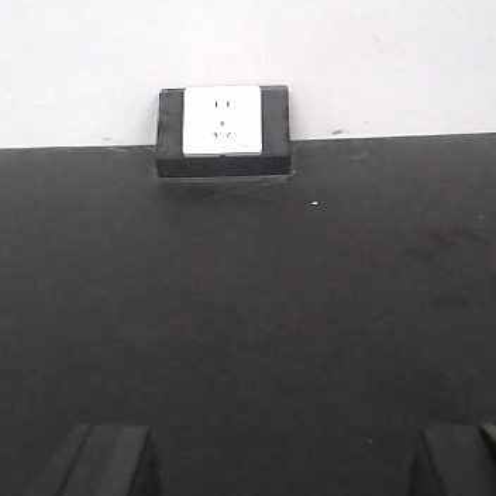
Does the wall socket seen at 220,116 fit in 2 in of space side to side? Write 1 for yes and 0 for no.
0
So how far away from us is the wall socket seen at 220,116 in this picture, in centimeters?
That's 75.7 cm.
